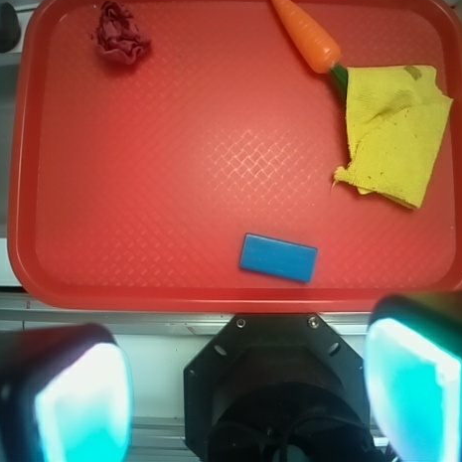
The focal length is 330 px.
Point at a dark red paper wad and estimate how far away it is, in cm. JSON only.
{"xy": [120, 32], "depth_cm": 26.5}
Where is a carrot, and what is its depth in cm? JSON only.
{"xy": [304, 30], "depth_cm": 28.0}
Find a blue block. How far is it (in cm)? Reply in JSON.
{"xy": [278, 257], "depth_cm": 27.8}
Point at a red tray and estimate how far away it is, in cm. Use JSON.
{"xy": [148, 184], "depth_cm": 28.6}
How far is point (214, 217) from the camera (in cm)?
28.6
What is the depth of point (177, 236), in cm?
28.4
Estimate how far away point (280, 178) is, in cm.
29.0
